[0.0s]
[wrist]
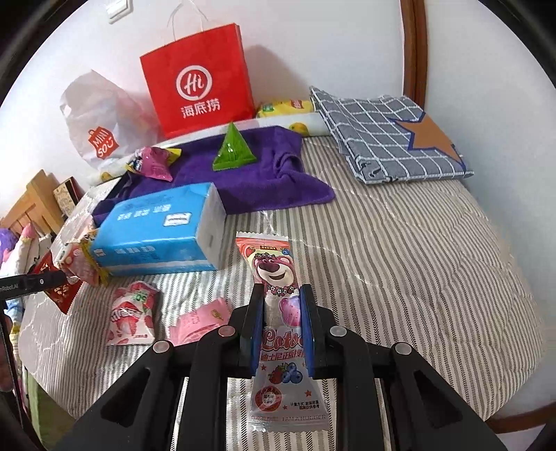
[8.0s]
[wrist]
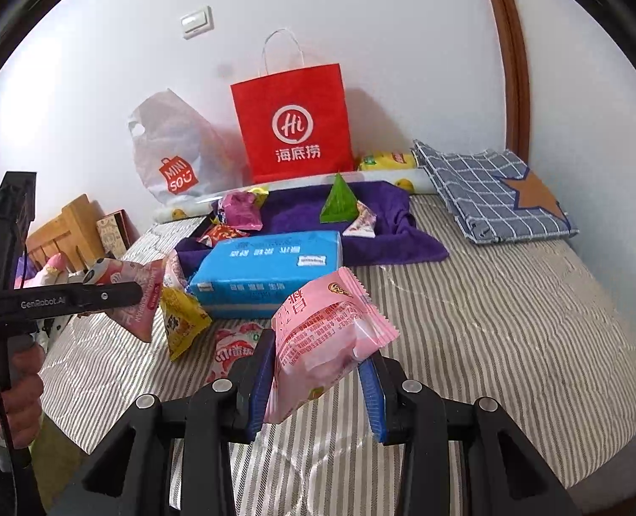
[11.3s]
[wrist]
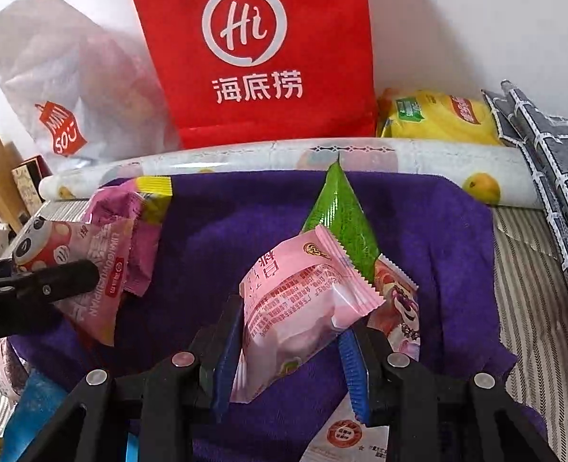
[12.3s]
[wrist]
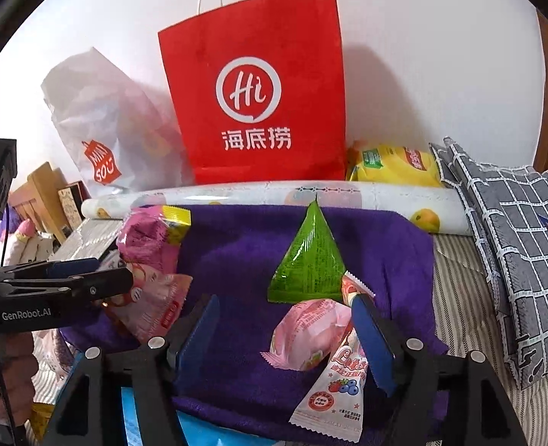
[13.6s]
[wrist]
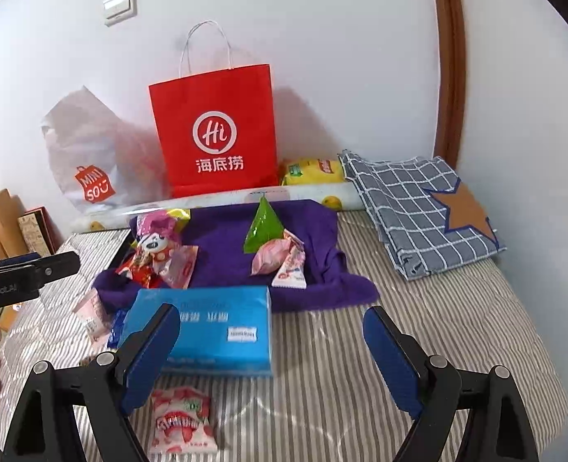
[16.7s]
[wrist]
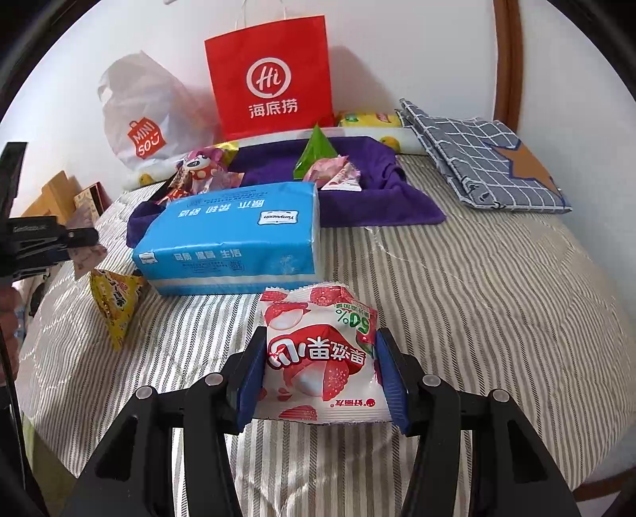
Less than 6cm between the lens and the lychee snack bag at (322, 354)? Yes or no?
No.
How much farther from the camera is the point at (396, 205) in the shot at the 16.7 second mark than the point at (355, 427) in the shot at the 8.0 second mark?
6.9cm.
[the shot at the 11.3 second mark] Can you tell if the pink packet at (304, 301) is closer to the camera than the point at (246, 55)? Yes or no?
Yes.
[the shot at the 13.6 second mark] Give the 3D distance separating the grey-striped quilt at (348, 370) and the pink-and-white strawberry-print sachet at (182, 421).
17.4cm.
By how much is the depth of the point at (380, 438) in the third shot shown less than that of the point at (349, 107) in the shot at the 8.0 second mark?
46.6cm.
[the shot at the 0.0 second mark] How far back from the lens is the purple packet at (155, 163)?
32.3cm.
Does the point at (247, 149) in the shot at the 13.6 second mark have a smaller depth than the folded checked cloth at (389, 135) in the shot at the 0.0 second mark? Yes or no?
No.
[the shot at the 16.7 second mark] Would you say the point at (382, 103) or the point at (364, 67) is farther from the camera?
The point at (382, 103).
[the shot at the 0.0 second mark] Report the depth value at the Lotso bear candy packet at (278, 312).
10.5cm.
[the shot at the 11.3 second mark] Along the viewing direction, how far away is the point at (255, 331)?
9.7cm.
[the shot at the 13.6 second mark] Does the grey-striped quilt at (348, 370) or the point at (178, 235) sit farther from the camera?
The point at (178, 235).
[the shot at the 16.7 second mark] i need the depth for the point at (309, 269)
16.9cm.
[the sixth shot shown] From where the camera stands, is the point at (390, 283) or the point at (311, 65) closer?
The point at (390, 283).
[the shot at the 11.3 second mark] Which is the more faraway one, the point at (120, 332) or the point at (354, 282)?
The point at (120, 332).
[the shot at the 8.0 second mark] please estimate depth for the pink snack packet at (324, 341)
9.5cm.
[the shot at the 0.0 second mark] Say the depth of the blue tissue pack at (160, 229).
17.7cm.
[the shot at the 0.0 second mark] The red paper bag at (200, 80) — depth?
34.0cm.
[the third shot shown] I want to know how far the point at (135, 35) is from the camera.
33.6cm.
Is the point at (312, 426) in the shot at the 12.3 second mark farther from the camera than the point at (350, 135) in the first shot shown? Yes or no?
No.
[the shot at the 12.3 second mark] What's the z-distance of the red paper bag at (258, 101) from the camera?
25.1cm.
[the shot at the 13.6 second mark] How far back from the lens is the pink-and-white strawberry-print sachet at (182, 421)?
16.7cm.
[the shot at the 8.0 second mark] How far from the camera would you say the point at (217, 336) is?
23.9cm.
